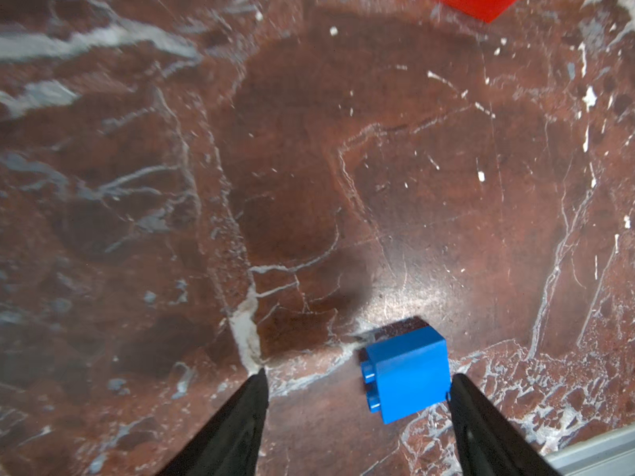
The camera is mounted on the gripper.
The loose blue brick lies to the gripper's right.
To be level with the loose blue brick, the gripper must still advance 2.8 centimetres.
